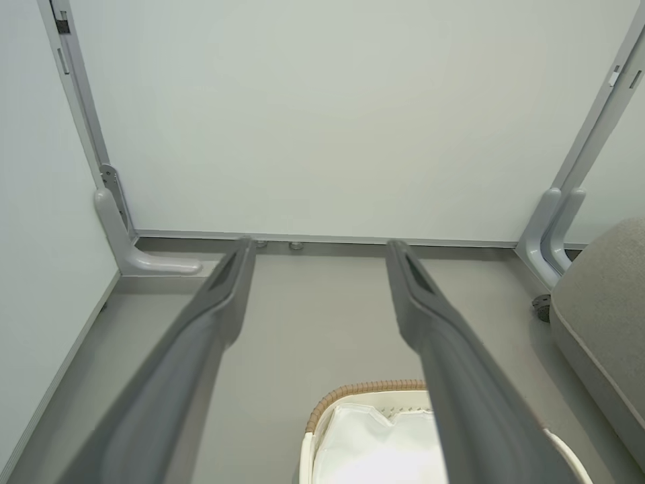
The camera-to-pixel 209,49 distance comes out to fifty-two centimetres.
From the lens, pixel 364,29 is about fifty-three centimetres away.
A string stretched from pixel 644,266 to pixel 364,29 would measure fifty-six centimetres.
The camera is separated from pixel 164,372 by six centimetres.
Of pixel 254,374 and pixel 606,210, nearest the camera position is pixel 254,374.
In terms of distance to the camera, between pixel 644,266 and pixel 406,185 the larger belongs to pixel 406,185.
